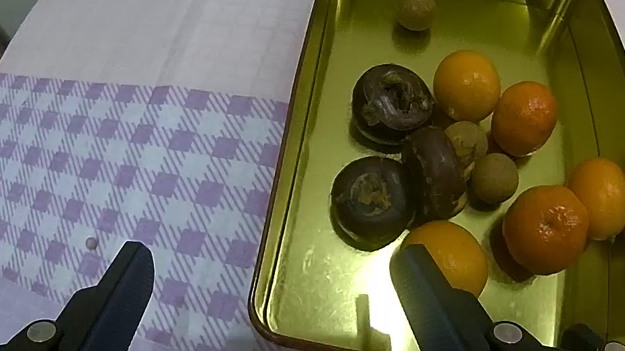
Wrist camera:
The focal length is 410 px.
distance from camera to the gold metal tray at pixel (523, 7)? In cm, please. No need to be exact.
about 24 cm

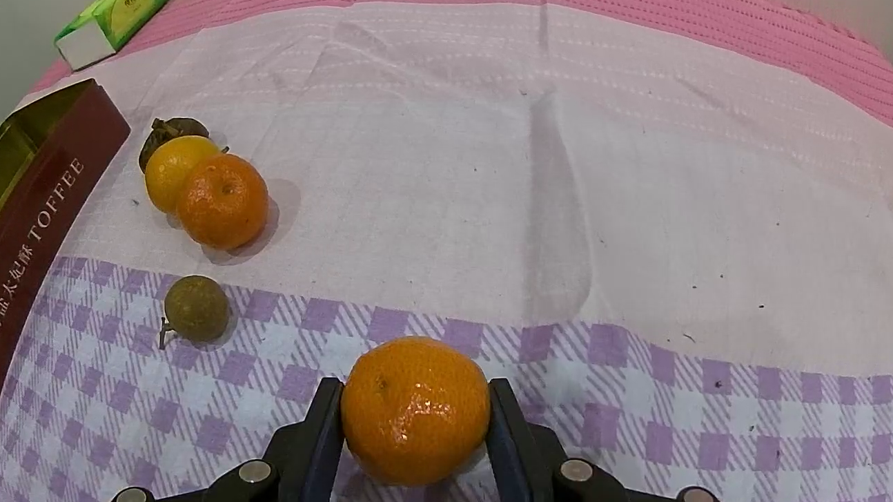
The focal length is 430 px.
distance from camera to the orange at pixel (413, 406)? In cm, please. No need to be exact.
about 9 cm

